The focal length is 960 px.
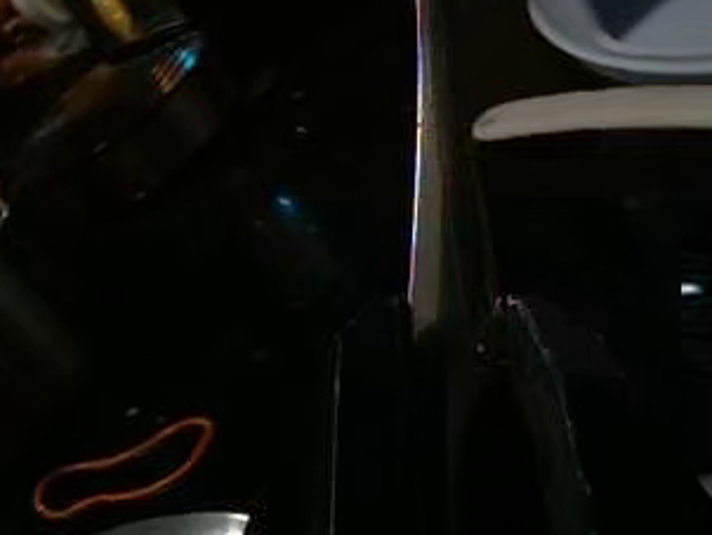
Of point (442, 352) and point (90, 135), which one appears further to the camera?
point (90, 135)

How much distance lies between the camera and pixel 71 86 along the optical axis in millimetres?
534

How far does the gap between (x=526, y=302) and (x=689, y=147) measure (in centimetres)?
21.6

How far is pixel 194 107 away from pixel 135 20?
0.075 meters

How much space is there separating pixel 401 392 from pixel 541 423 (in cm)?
1.2

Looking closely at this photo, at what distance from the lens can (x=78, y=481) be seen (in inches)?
12.56

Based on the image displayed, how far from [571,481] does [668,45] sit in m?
0.268

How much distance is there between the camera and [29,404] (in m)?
0.343

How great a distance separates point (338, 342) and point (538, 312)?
2.0 centimetres

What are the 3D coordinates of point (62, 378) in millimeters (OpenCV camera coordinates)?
(-107, 39, 353)

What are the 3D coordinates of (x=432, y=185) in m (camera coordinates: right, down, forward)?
(0.009, -0.010, 0.109)

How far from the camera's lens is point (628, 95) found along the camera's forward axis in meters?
0.304

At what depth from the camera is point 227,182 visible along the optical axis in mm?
429

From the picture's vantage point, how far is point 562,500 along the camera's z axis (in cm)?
7.4

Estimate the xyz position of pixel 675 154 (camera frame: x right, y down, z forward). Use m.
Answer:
(0.100, -0.036, 0.292)

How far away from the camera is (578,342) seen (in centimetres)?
8.6

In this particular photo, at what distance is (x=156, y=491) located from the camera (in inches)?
11.59

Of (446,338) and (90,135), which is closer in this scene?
(446,338)

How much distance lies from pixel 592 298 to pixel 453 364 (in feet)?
0.570

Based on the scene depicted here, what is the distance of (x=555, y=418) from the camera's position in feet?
0.258
